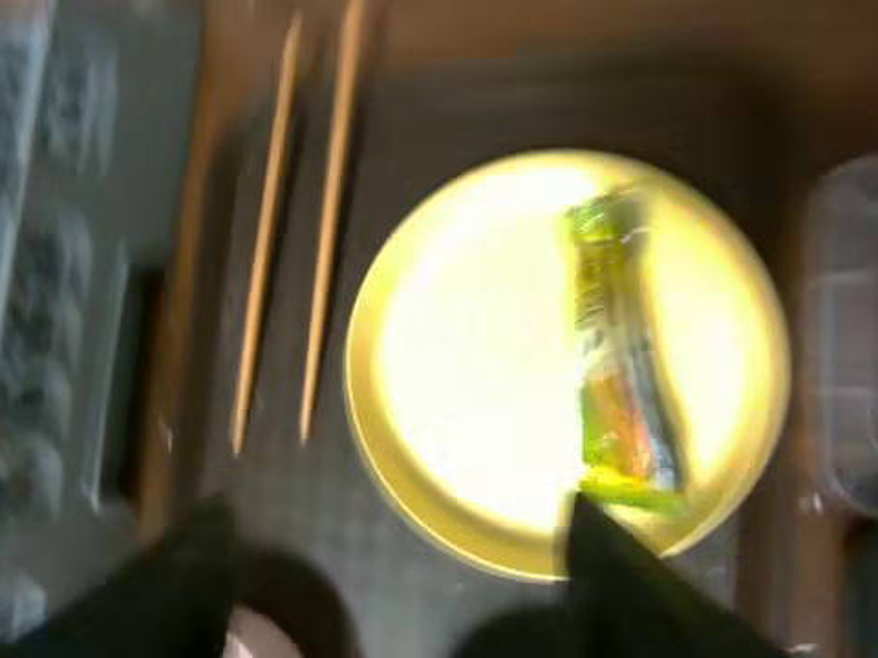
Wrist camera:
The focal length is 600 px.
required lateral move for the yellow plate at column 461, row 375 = right
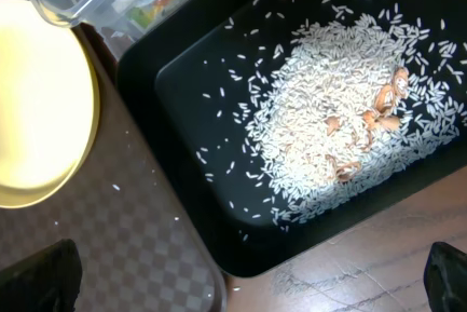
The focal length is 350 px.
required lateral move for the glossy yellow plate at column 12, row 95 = left
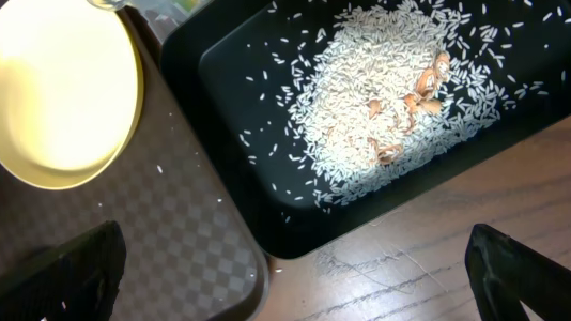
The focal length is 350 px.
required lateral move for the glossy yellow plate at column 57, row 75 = left
